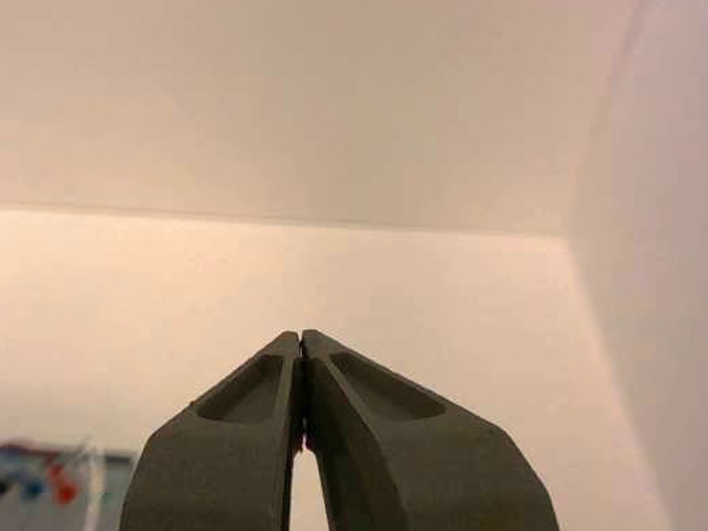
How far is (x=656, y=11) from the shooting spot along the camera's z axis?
554 mm

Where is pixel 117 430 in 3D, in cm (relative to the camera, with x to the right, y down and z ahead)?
(-20.7, 14.5, 49.0)

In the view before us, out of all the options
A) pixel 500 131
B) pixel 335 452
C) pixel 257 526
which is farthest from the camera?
pixel 500 131

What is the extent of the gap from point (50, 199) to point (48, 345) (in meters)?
0.22

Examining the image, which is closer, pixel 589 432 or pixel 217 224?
pixel 589 432

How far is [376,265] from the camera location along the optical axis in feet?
2.18

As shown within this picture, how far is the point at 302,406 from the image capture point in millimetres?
128

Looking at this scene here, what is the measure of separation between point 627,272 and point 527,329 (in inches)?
4.12

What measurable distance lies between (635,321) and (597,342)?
5.5 cm

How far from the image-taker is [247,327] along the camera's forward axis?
0.59 metres

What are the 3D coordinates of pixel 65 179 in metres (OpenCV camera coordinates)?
(-0.348, -0.104, 0.660)

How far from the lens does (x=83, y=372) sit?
0.53m

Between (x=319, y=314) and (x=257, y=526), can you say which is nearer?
(x=257, y=526)

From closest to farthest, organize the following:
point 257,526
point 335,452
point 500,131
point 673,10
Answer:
1. point 257,526
2. point 335,452
3. point 673,10
4. point 500,131

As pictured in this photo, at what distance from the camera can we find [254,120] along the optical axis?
61.6 cm

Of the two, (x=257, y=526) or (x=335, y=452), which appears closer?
(x=257, y=526)

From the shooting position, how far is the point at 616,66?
0.59 meters

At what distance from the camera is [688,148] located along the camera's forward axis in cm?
50.9

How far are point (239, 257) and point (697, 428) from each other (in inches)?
17.48

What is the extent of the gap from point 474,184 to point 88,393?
460mm

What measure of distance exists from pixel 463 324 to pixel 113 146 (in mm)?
429

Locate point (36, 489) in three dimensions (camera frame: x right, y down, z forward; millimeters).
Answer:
(-210, 149, 363)

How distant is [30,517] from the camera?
350mm
